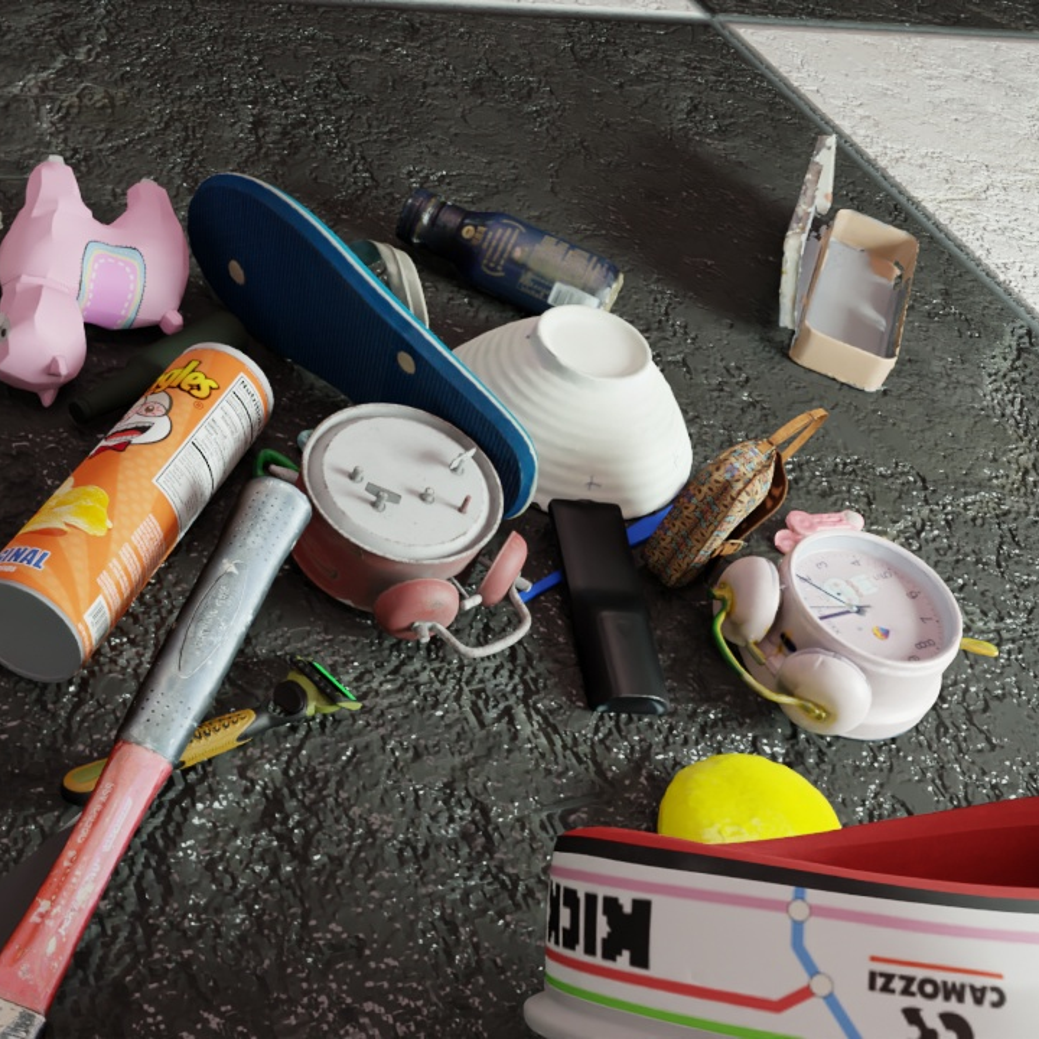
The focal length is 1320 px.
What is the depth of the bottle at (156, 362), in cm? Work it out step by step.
Edges: (69, 411), (239, 322)
Physical size ≈ 11.2 cm
Apparent size = √((239 - 69)² + (411 - 322)²) = 192 px
Distance = focal length × physical size / apparent size = 1320 × 11.2 / 192 = 77.0 cm
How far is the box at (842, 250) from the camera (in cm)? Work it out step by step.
Edges: (834, 137), (790, 358)
Physical size ≈ 17.4 cm
Apparent size = √((834 - 790)² + (358 - 137)²) = 225 px
Distance = focal length × physical size / apparent size = 1320 × 17.4 / 225 = 102.1 cm
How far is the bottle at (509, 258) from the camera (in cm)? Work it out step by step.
Edges: (402, 210), (613, 307)
Physical size ≈ 16.3 cm
Apparent size = √((613 - 402)² + (307 - 210)²) = 232 px
Distance = focal length × physical size / apparent size = 1320 × 16.3 / 232 = 92.7 cm
